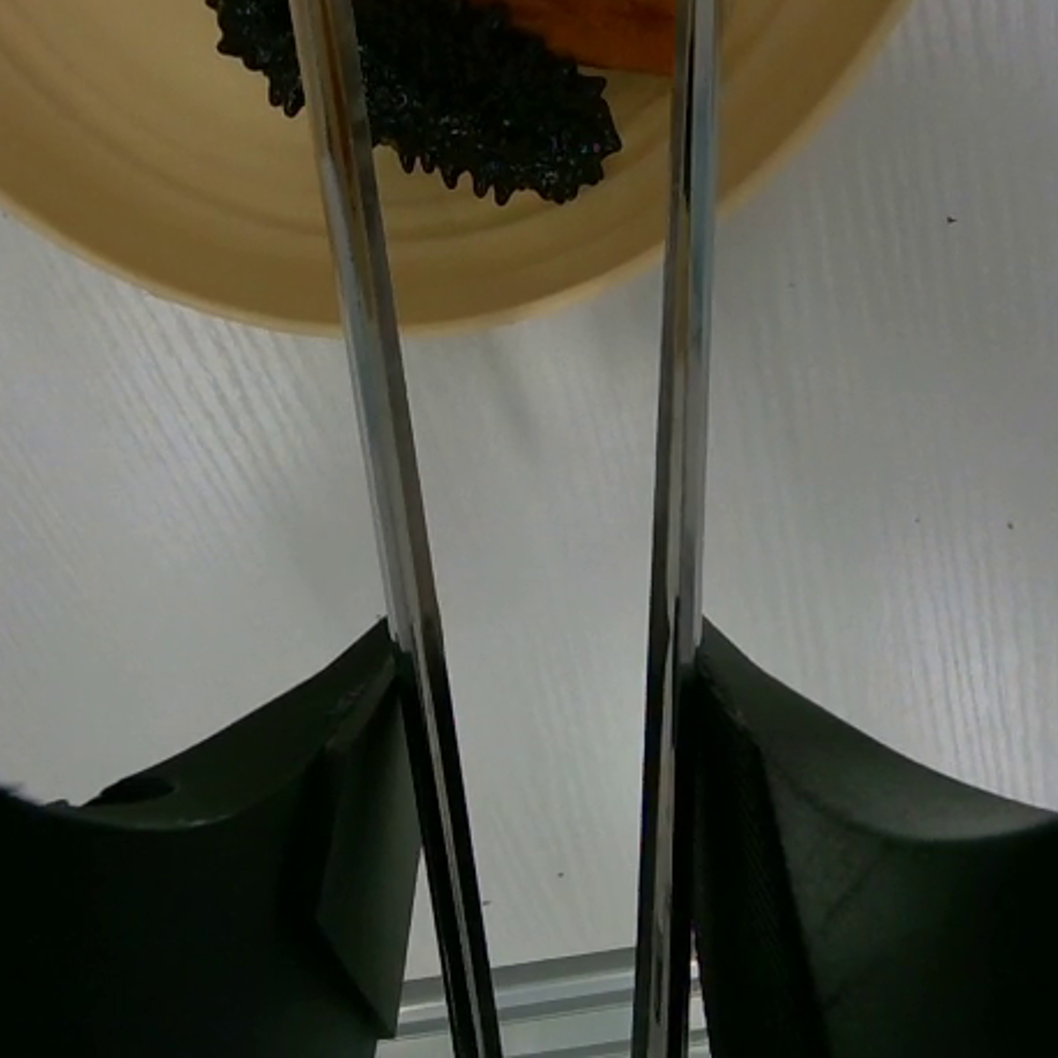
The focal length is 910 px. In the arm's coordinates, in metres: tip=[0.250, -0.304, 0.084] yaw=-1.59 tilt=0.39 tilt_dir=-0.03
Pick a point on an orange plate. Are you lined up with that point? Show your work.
Orange plate: at (61, 70)
Spot straight below the gripper: (546, 450)
Error right in the picture ≈ -0.089 m
Error up in the picture ≈ 0.083 m
Picture right, in the arm's axes = (cos(yaw), sin(yaw)) = (cos(-1.59), sin(-1.59)) = (-0.019, -1.000)
Picture up, in the arm's axes = (-sin(yaw), cos(yaw)) = (1.000, -0.019)
Move = error right · picture right + error up · picture up = -0.089 · (-0.019, -1.000) + 0.083 · (1.000, -0.019) = (0.085, 0.087) m
New position = tip + move = (0.250, -0.304) + (0.085, 0.087) = (0.335, -0.217) m
Distance to move = √(0.085² + 0.087²) = 0.122 m
Lined up (within 0.02 m)? 0.122 ≥ 0.02, so no
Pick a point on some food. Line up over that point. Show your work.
Food: at (472, 98)
Spot straight below the gripper: (546, 450)
Error right in the picture ≈ -0.011 m
Error up in the picture ≈ 0.077 m
Picture right, in the arm's axes = (cos(yaw), sin(yaw)) = (cos(-1.59), sin(-1.59)) = (-0.019, -1.000)
Picture up, in the arm's axes = (-sin(yaw), cos(yaw)) = (1.000, -0.019)
Move = error right · picture right + error up · picture up = -0.011 · (-0.019, -1.000) + 0.077 · (1.000, -0.019) = (0.077, 0.010) m
New position = tip + move = (0.250, -0.304) + (0.077, 0.010) = (0.327, -0.294) m
Distance to move = √(0.077² + 0.010²) = 0.078 m
Lined up to begin with (within 0.02 m)? 0.078 ≥ 0.02, so no
